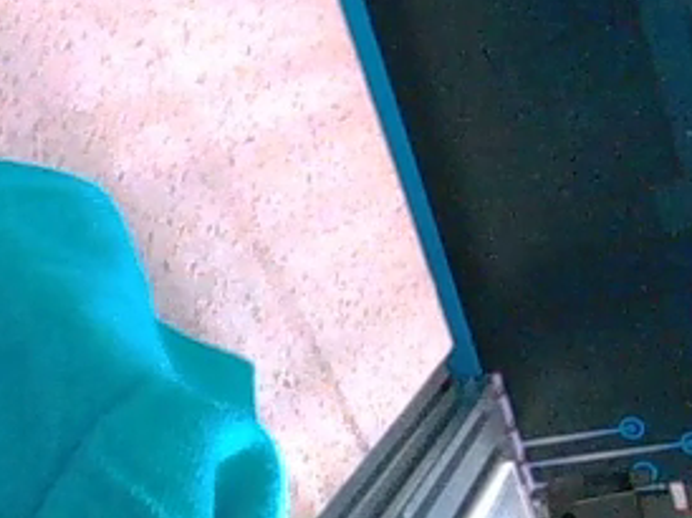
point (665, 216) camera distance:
696 mm
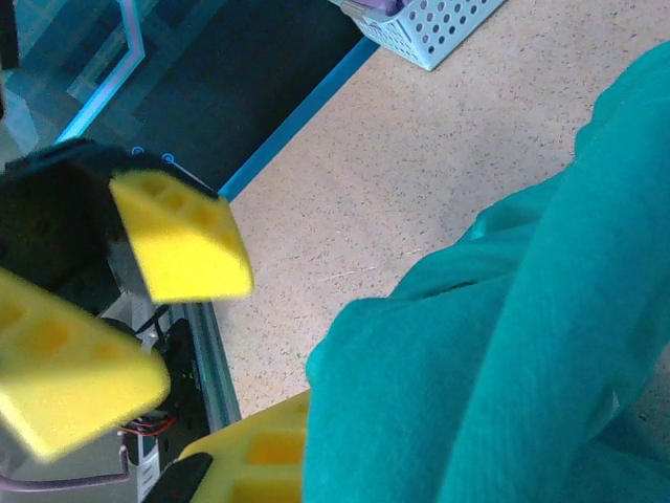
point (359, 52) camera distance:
616 mm
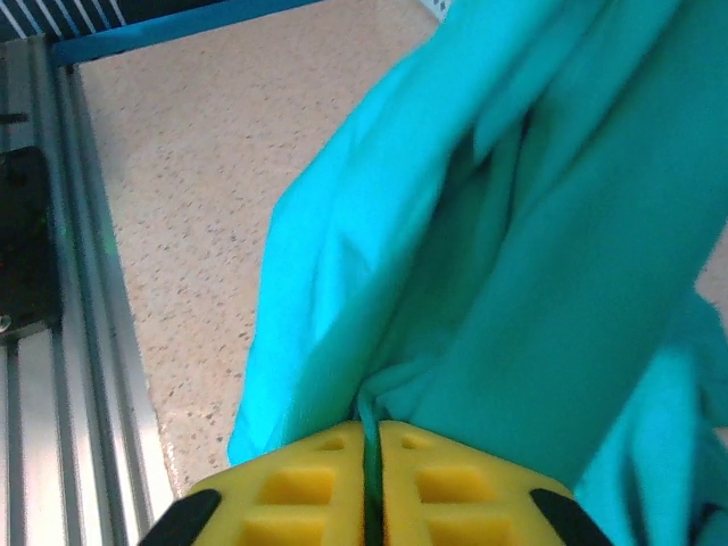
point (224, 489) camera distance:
64 mm
